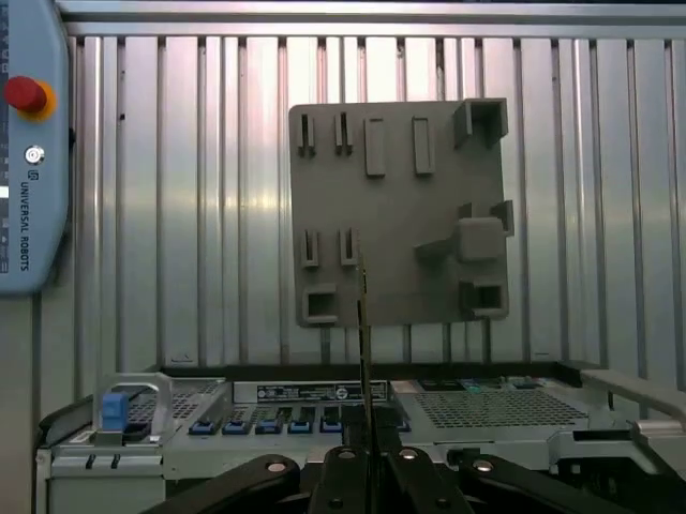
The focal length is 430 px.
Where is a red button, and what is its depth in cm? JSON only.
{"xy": [25, 93], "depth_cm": 35.9}
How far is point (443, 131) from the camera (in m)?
0.415
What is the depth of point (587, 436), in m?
0.263
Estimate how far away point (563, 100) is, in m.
0.428
